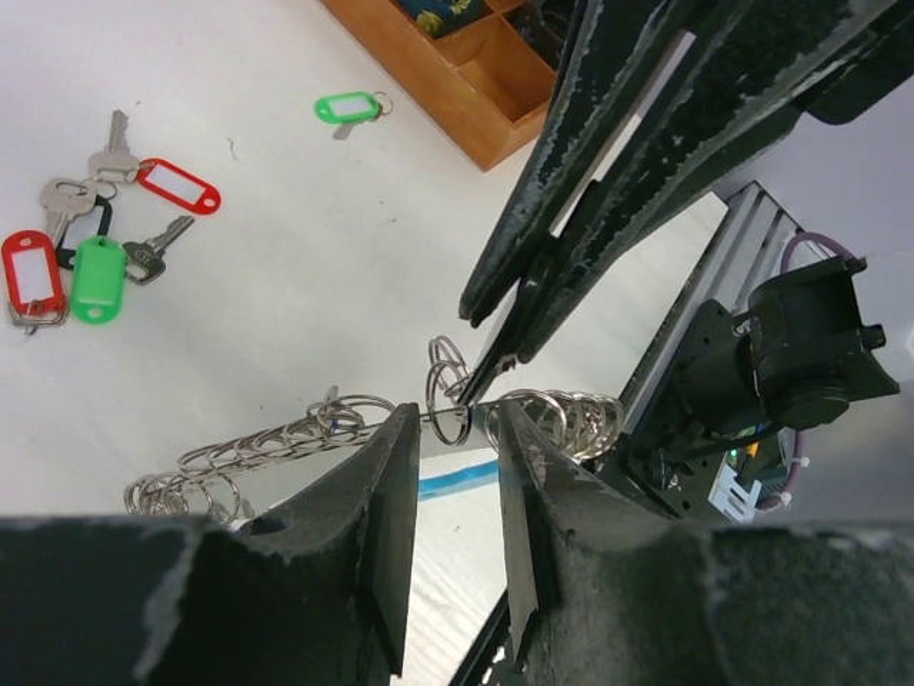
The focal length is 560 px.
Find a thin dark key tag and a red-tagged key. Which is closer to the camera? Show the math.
Thin dark key tag: at (80, 229), depth ≈ 29.6 cm
Red-tagged key: at (166, 179), depth ≈ 32.8 cm
Compare the depths: 29.6 < 32.8
Answer: thin dark key tag
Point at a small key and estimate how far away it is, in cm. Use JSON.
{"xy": [109, 165], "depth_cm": 31.5}
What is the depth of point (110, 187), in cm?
31.0
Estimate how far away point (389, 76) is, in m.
0.440
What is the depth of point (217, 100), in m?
0.365
